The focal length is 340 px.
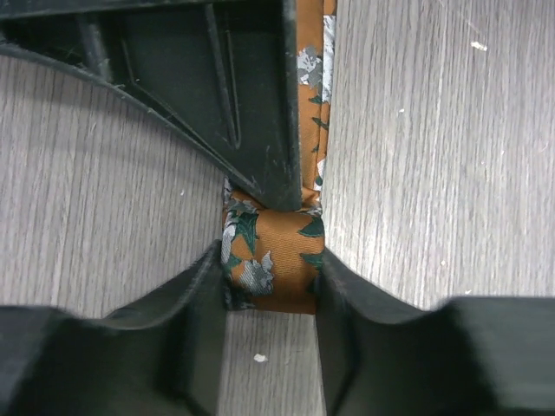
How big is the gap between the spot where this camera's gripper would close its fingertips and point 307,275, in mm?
32

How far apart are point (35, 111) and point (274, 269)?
0.13 m

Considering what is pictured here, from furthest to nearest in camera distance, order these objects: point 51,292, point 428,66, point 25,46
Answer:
point 428,66, point 51,292, point 25,46

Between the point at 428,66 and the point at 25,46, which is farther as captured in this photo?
the point at 428,66

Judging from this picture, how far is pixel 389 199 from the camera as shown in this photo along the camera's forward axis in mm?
161

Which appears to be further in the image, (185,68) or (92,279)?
(92,279)

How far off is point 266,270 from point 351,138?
78 millimetres

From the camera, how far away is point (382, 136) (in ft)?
0.53

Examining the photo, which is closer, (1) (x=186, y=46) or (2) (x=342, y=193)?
(1) (x=186, y=46)

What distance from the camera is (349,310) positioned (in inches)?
3.02

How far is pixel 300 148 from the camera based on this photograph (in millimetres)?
123

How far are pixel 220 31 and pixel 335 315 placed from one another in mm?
88

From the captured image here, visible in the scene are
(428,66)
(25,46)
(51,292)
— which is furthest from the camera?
(428,66)

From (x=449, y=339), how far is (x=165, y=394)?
52 mm

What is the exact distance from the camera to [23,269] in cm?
14.5

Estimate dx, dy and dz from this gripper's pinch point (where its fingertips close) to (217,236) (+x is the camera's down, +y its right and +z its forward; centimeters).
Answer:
(-0.7, -2.4, 0.3)

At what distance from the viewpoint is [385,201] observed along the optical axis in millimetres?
160

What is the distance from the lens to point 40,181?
147mm

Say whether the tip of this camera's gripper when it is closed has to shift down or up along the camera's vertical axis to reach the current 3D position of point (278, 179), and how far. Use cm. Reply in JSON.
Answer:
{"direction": "up", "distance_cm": 2.9}

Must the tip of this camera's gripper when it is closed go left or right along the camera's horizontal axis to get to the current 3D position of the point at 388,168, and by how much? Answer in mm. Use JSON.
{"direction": "right", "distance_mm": 56}

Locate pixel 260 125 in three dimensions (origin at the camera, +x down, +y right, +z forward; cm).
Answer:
(-2.9, -0.6, 11.8)

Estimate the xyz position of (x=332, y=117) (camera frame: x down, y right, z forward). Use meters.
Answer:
(-0.044, 0.026, 0.161)

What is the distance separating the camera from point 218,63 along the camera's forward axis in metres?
0.10

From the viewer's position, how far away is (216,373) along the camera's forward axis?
0.331ft

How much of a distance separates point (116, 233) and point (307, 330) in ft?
0.31

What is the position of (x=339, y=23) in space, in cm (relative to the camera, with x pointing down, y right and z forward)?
(-9.0, 3.0, 16.4)

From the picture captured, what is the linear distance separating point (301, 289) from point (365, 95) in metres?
0.10
